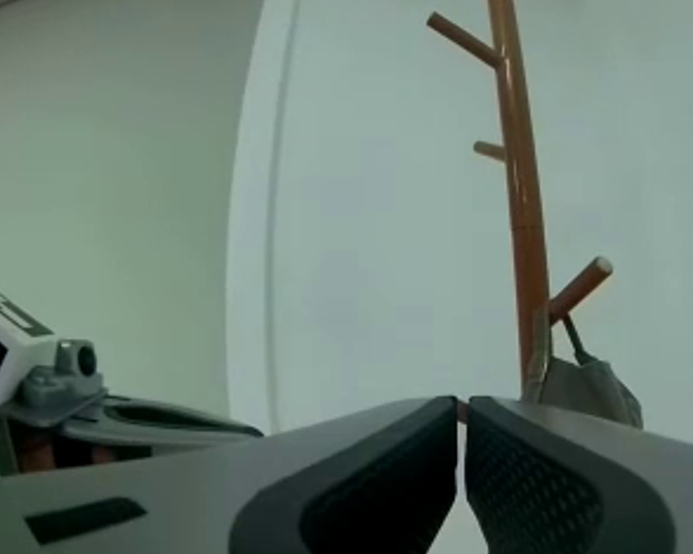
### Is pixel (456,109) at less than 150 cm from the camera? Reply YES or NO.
YES

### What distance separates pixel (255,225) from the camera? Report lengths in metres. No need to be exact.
0.94 m

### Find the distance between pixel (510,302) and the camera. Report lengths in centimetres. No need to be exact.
80 cm

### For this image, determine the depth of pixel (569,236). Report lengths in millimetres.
772 mm

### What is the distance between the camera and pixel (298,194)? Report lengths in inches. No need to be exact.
36 in

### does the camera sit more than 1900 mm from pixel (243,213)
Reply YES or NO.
NO

